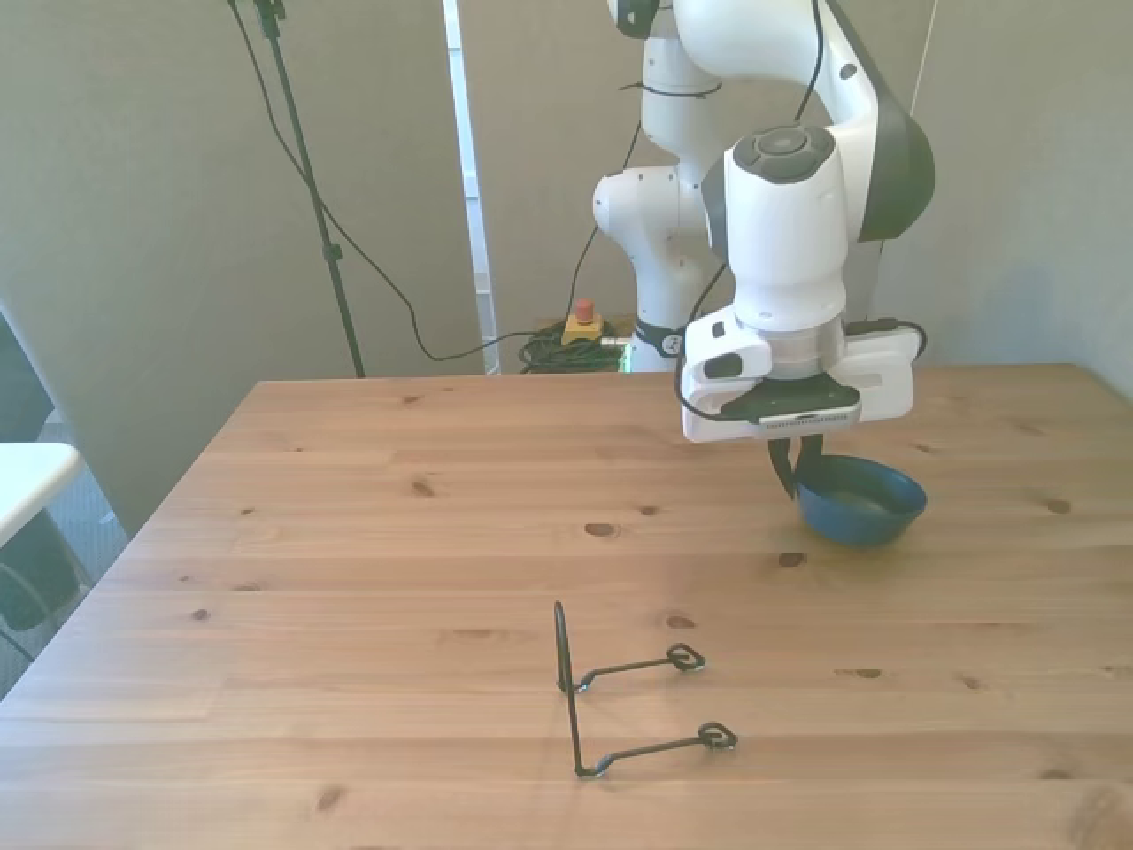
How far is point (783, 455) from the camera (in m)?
0.648
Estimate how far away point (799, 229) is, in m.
0.474
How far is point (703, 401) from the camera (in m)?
0.605
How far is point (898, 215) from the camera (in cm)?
54.4
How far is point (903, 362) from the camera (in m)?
0.564
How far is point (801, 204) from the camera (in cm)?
46.5
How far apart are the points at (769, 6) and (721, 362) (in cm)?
33.1
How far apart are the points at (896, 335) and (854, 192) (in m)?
0.120
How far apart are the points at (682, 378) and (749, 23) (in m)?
0.328
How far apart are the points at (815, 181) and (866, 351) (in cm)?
16.4
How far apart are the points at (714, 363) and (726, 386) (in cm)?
3.0
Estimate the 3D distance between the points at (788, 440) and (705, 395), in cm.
9.8
